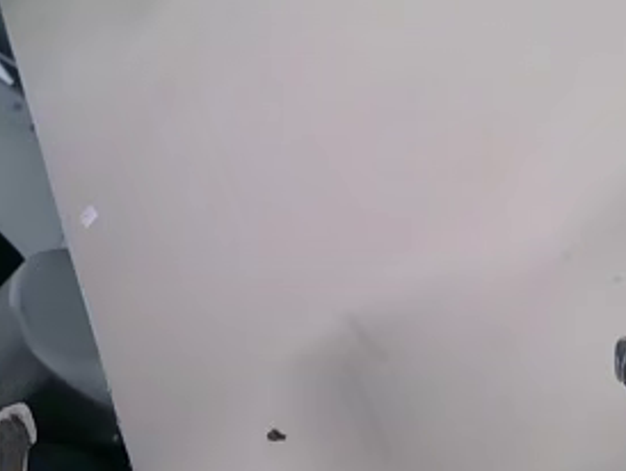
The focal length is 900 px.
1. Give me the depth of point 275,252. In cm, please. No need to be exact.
That's 18cm.
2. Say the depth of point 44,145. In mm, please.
Its depth is about 240mm.
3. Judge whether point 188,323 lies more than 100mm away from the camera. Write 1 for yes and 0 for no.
1
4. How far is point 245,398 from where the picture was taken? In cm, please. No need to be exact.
Around 17cm.
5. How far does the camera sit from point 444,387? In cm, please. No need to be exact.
It's about 15cm away.
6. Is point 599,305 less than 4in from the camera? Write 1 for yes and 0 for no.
0
